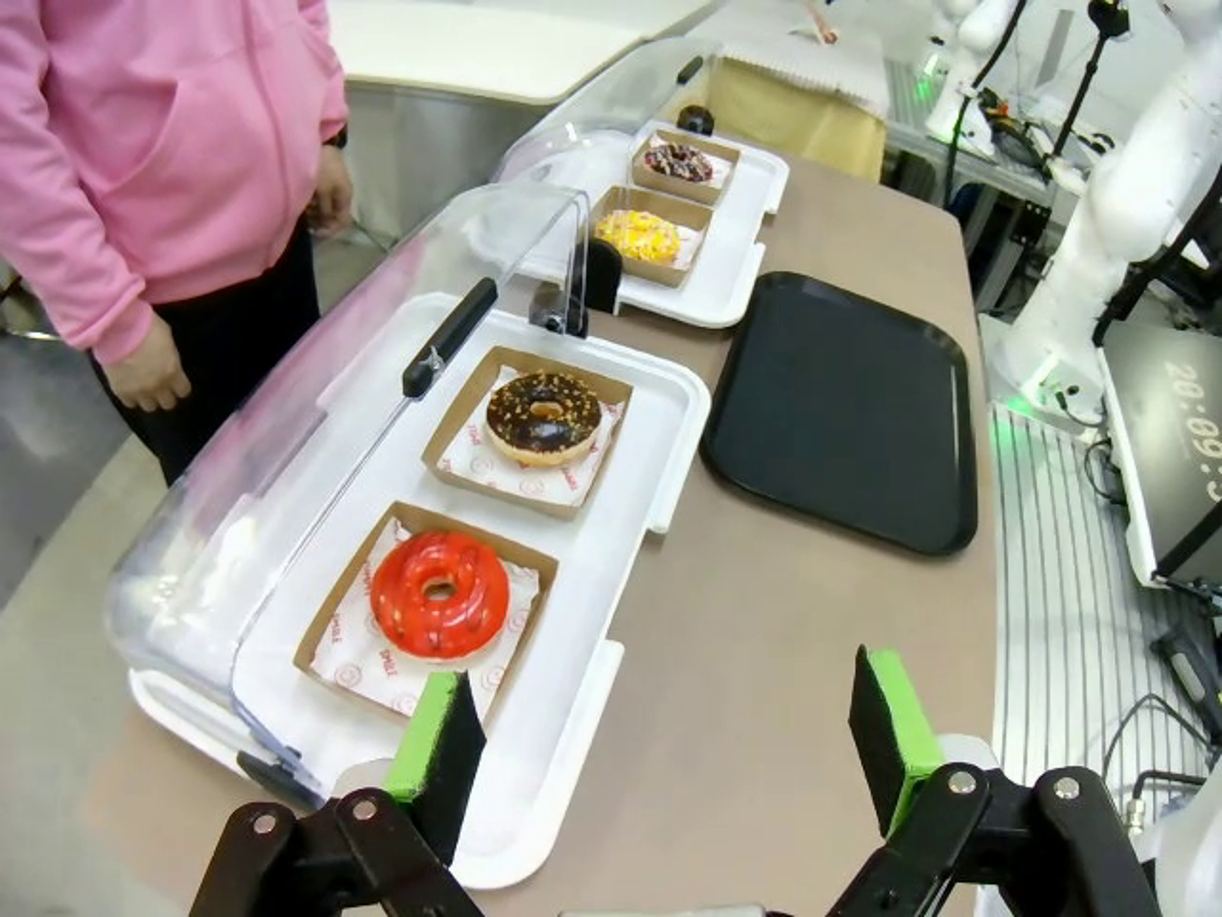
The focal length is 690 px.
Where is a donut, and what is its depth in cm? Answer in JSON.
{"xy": [440, 593], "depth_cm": 44.7}
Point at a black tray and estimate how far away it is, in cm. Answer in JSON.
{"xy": [842, 409], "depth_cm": 65.3}
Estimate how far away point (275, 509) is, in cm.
30.0
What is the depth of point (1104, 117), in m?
1.966
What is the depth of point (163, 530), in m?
0.294
